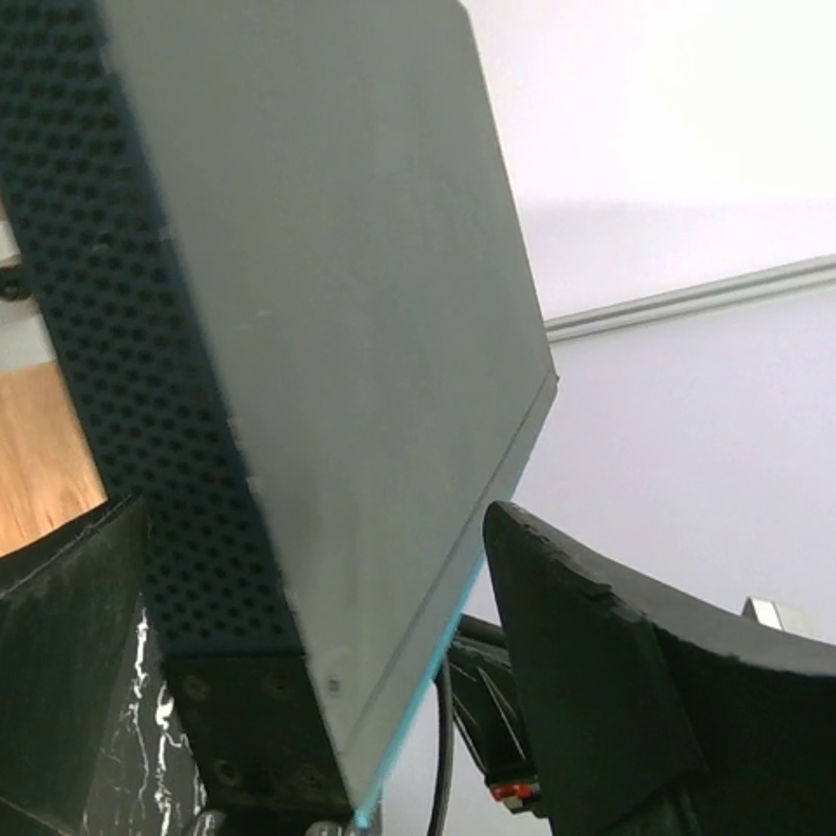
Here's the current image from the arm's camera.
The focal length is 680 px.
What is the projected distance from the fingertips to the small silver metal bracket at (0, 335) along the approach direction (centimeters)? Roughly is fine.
About 25 cm
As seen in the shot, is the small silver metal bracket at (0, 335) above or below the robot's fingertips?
Above
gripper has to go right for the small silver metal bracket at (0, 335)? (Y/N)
N
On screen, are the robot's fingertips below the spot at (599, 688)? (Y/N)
N
